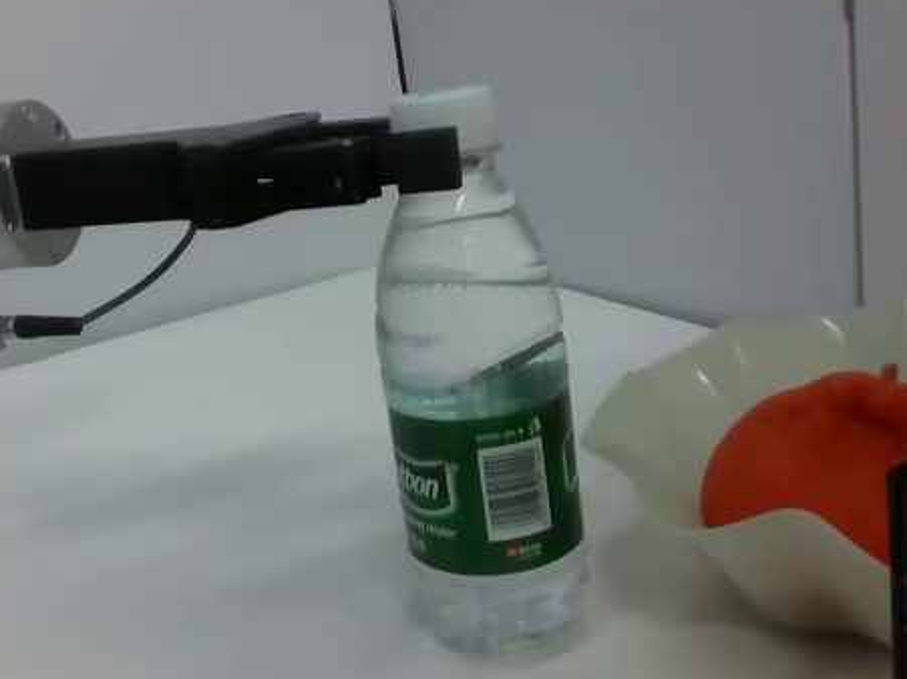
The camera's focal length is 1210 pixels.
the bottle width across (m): 0.056
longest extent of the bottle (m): 0.175
